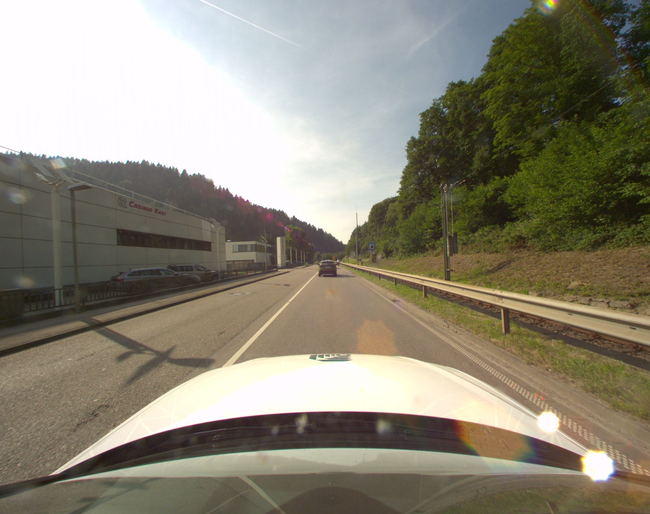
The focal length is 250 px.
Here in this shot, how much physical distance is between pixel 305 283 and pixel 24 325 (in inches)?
472

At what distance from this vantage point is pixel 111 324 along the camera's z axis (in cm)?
631

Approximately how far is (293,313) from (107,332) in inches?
168

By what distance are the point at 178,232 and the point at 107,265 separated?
8928 mm

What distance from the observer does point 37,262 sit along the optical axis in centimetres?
1353

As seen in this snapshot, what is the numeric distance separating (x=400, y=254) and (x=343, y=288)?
1516 inches

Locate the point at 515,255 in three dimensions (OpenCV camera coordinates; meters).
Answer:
(14.23, -0.14, 18.80)

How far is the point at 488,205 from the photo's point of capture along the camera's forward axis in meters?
26.6

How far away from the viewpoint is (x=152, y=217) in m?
22.9

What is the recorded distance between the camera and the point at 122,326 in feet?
20.0

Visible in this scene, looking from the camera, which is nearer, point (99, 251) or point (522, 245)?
point (99, 251)

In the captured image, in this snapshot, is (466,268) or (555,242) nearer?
(555,242)

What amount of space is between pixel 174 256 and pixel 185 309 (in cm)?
2087

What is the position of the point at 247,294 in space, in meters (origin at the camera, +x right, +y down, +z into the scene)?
(-3.53, 1.70, 11.54)

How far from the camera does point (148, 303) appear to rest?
29.9 ft

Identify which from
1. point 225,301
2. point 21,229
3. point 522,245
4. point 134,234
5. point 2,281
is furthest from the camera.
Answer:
point 134,234

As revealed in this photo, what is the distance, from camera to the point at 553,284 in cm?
1198

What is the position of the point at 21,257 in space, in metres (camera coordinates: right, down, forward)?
(-15.26, 0.05, 12.79)

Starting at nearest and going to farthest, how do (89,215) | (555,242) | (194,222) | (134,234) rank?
(555,242) < (89,215) < (134,234) < (194,222)

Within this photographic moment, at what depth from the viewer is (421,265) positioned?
3204cm

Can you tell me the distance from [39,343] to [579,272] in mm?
18545

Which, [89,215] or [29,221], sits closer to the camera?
[29,221]

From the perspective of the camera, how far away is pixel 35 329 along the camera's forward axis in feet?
18.6
